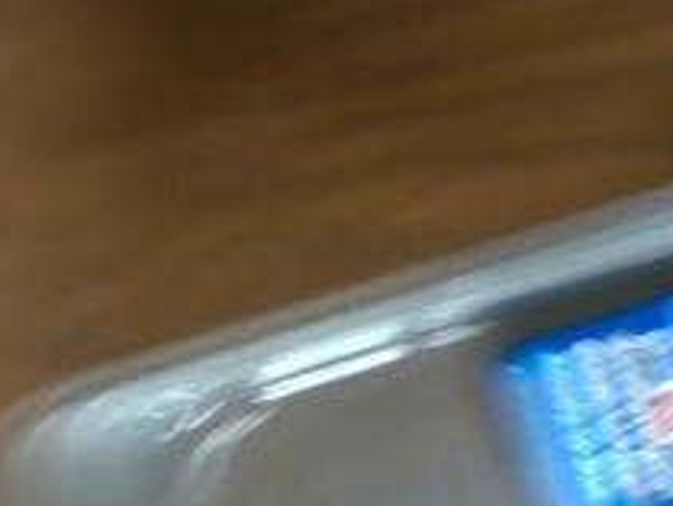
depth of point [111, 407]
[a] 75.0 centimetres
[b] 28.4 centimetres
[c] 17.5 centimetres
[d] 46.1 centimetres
b
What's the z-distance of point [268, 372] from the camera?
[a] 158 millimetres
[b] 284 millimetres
b
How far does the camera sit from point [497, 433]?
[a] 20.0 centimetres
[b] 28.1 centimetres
b
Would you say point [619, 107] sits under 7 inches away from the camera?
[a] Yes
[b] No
b
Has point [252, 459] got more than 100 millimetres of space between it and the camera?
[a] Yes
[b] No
a
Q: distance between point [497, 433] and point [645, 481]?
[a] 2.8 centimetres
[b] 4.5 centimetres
b
